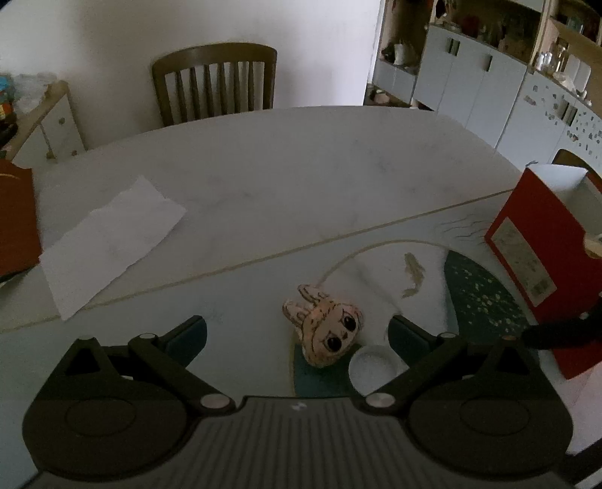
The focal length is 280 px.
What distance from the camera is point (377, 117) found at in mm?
453

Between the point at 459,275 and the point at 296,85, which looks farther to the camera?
the point at 296,85

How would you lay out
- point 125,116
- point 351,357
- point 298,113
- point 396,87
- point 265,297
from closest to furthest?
point 351,357 < point 265,297 < point 298,113 < point 125,116 < point 396,87

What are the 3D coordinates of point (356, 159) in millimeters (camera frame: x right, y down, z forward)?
(77, -120, 352)

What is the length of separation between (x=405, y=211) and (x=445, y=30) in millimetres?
2387

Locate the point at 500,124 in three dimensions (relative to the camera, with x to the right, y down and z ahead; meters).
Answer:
(1.461, -0.917, 1.490)

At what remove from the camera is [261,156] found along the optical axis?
0.338m

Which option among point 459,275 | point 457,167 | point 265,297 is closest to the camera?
point 265,297

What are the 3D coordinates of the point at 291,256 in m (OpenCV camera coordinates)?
(-0.006, 0.005, 0.245)

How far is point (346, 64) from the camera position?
3.398 ft

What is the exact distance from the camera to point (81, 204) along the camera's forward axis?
0.882ft

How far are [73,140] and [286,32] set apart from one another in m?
0.877

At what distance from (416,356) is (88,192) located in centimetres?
38.5

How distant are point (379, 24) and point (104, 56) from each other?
8.557 ft

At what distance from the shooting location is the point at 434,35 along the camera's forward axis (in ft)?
5.370

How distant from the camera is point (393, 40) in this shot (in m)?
2.201

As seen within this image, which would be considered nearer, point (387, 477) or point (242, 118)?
point (387, 477)

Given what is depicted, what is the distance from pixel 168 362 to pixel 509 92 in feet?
7.397

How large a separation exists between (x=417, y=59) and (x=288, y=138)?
105.73 inches

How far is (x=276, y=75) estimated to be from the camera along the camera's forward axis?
0.974 m

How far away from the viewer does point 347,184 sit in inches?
12.39

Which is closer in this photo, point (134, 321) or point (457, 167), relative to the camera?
point (134, 321)

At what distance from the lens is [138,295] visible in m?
0.207
